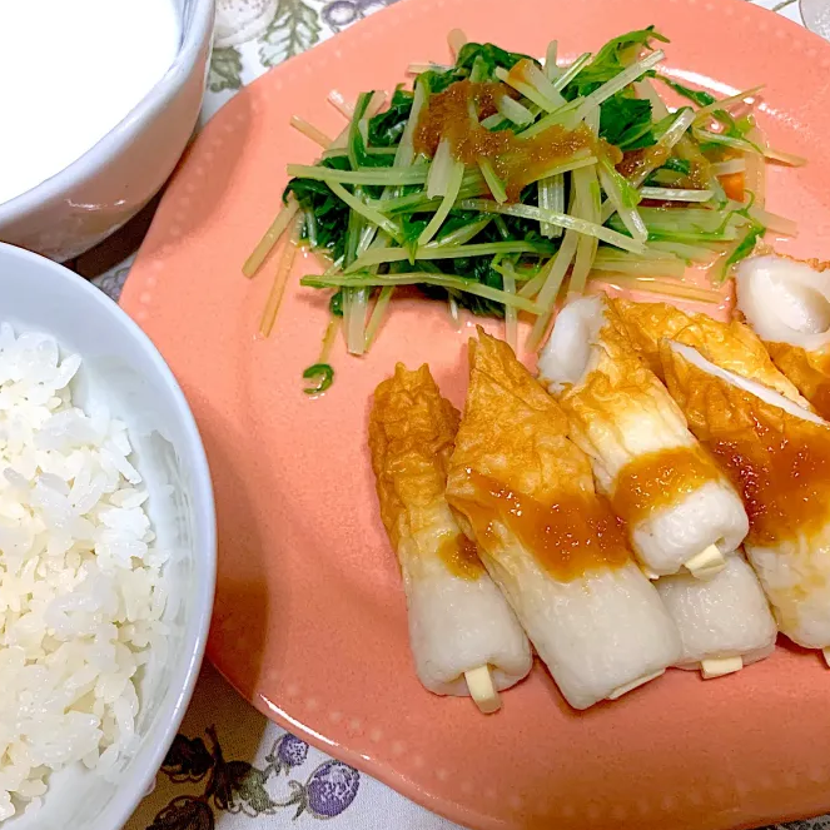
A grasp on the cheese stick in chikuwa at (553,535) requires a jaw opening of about 27 millimetres.
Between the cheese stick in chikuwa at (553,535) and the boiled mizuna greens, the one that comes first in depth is the cheese stick in chikuwa.
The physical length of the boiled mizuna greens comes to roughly 133 millimetres.
